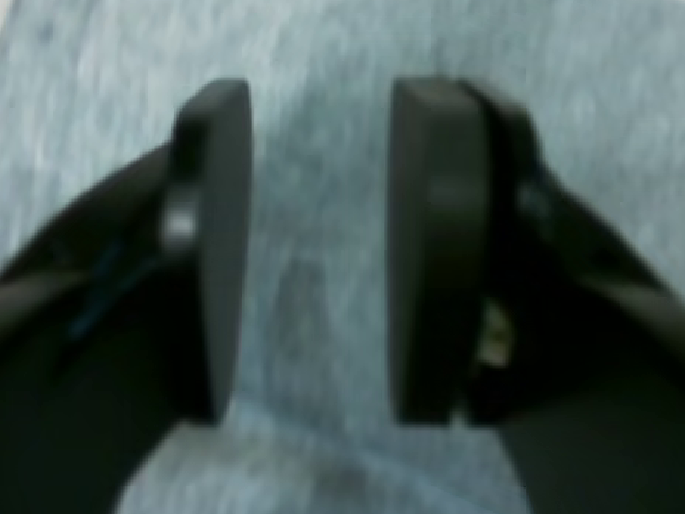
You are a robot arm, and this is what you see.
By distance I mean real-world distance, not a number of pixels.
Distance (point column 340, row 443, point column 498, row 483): 57 mm
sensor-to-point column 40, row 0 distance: 202 mm
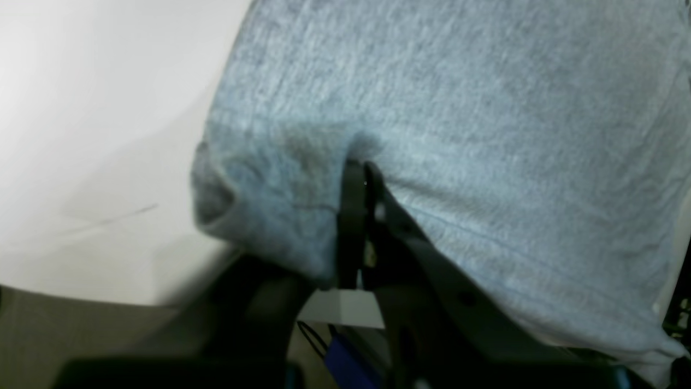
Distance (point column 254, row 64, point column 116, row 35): 46 mm
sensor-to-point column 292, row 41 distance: 124 mm
